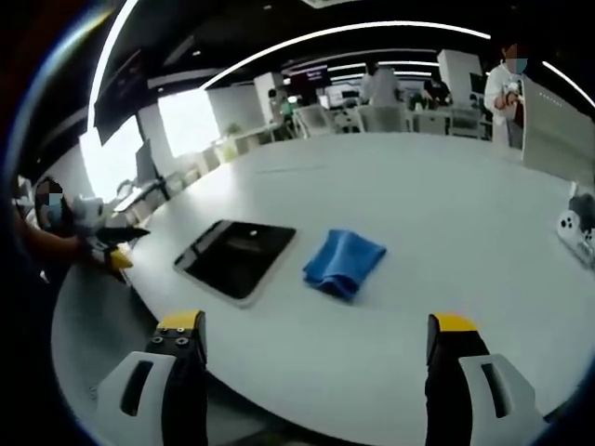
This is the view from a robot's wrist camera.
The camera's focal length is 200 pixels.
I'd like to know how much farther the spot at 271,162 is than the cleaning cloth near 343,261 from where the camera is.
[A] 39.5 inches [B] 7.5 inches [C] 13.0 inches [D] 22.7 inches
D

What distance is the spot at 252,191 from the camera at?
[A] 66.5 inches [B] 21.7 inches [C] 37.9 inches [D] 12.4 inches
B

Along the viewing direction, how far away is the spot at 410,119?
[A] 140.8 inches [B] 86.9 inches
B

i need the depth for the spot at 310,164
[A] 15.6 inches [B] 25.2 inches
B

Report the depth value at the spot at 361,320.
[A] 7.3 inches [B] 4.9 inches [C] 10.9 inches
A

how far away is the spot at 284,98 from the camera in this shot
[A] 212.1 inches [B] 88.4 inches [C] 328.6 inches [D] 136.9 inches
D

